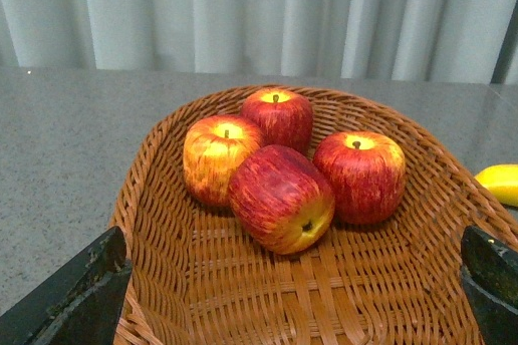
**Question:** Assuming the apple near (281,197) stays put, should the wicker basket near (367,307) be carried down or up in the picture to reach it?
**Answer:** Up

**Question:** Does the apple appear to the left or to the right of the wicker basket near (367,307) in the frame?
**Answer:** Left

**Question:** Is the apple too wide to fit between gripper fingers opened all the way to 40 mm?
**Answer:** Yes

